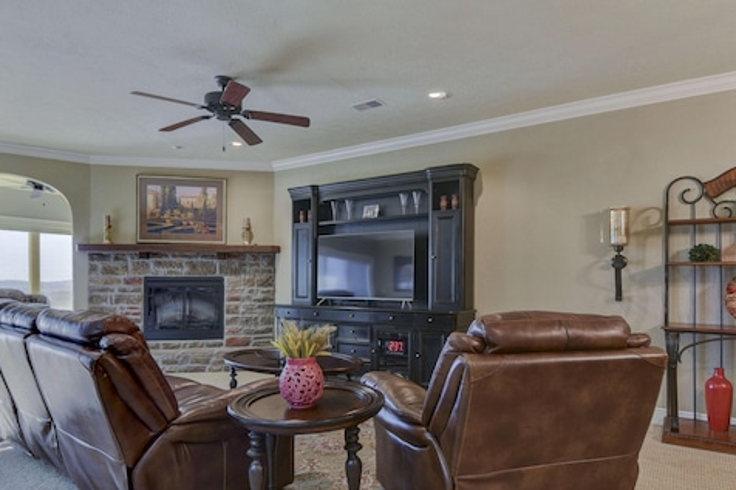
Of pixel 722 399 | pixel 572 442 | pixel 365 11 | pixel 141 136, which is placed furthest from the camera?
pixel 141 136

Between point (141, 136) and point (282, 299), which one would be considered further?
point (282, 299)

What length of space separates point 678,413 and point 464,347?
308cm

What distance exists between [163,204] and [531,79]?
457 centimetres

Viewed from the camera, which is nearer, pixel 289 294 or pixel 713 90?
pixel 713 90

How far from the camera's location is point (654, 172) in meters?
4.10

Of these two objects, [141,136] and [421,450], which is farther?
[141,136]

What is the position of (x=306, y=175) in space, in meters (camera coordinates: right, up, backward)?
(-0.78, 0.87, -6.25)

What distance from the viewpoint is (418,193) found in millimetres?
5223

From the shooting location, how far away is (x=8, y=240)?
25.4ft

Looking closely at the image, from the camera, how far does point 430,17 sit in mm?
2958

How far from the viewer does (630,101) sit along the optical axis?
4193 millimetres

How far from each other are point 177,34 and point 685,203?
12.8 ft

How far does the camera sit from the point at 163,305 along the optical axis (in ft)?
20.0

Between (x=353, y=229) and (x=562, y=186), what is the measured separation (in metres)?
2.28

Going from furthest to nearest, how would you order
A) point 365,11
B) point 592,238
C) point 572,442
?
point 592,238, point 365,11, point 572,442

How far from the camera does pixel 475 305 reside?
16.0 ft

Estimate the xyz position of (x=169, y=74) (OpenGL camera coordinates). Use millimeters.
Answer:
(-1482, 1255, -3678)

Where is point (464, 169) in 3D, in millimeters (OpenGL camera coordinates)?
(908, 705, -4737)

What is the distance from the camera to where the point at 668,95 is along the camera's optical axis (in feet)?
13.3

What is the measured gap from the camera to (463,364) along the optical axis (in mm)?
1774

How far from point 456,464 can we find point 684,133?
3.50 meters

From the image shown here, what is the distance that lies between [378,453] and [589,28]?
9.20 ft
